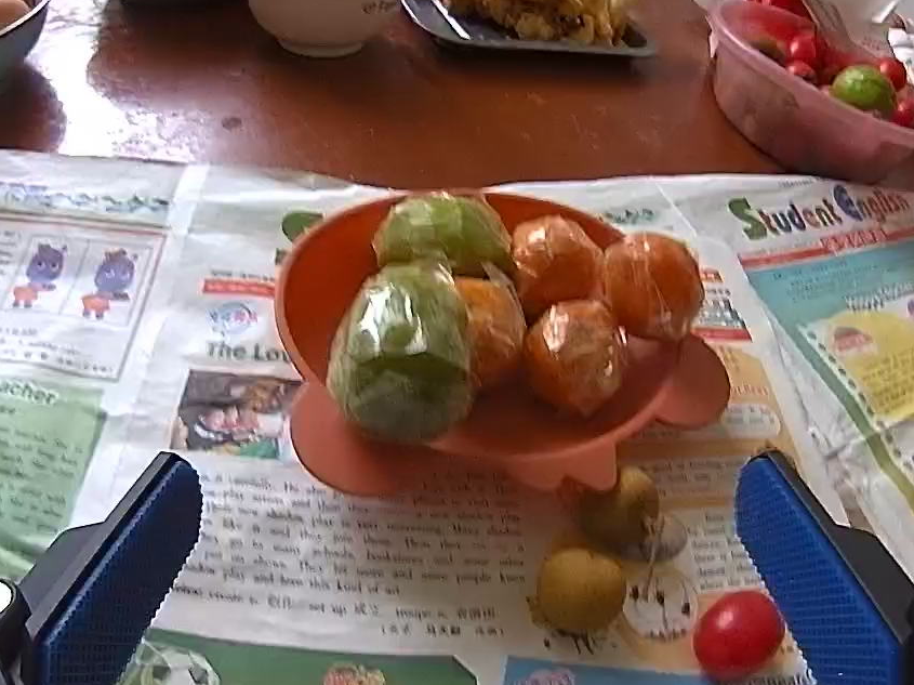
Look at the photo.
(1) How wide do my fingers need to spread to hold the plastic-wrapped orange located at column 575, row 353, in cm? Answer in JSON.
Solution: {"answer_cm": 3.5}
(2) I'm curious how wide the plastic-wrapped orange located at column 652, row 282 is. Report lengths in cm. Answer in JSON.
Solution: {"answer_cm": 3.6}
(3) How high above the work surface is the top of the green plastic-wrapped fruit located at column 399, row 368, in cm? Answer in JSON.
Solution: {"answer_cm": 7.0}
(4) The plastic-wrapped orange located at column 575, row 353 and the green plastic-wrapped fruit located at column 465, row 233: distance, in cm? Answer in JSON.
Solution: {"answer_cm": 6.3}
